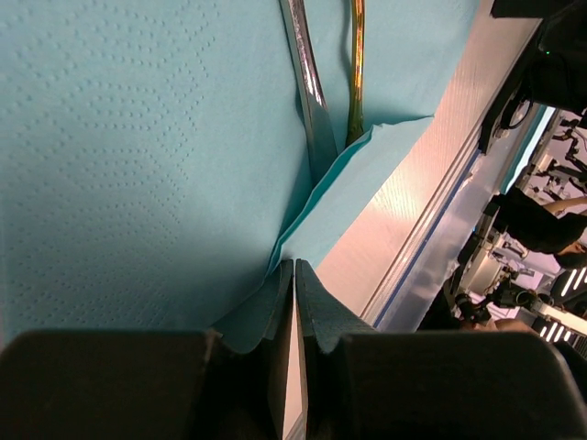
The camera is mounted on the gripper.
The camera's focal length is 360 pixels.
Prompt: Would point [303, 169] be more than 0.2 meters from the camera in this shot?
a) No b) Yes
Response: a

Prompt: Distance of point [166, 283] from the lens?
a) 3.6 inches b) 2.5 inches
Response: a

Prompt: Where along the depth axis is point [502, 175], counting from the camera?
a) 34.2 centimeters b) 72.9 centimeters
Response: b

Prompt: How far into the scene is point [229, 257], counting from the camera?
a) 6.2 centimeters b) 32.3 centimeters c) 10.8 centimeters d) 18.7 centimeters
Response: c

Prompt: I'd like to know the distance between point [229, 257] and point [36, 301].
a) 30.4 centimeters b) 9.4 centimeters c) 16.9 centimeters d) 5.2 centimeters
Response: d

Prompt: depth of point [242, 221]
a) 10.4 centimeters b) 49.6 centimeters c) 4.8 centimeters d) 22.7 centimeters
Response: a

